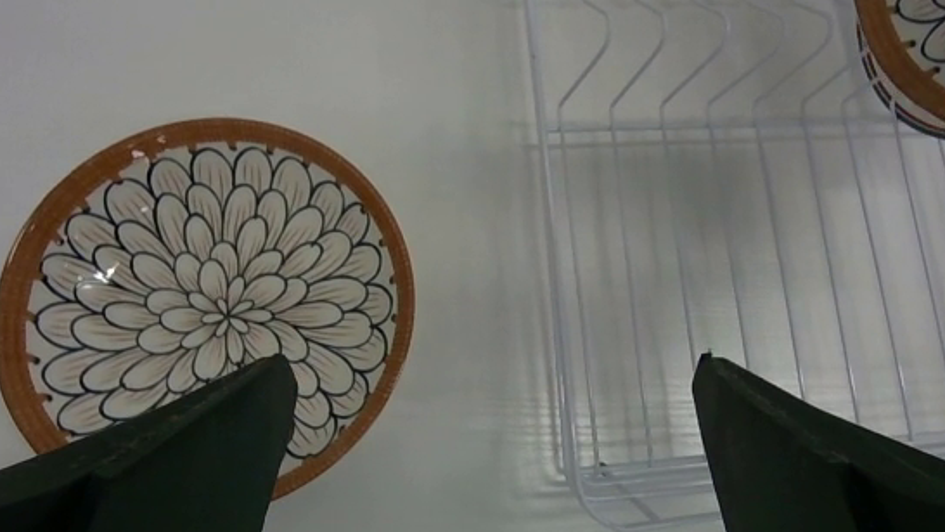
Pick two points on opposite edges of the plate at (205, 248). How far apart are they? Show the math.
Actual size ≈ 20.1 cm
Edges: (8, 260), (408, 336)
Size in pixels = √((408 - 8)² + (336 - 260)²) = 407 px
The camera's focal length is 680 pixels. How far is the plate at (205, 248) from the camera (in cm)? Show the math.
Distance = focal length × actual size / size in pixels = 680 × 20.1 / 407 = 33.6 cm
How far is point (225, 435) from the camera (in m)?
0.12
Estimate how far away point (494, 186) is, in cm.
40.4
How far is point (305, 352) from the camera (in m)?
0.36
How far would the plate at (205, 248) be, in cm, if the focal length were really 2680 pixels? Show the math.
Distance = focal length × actual size / size in pixels = 2680 × 20.1 / 407 = 132.4 cm
